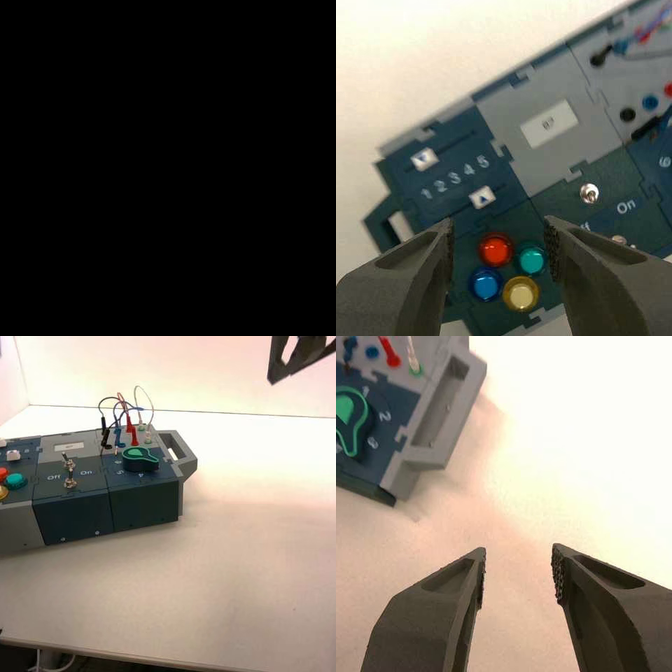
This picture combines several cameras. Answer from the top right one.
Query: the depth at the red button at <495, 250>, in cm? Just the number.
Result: 28.3
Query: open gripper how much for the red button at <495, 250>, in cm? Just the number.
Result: 3.0
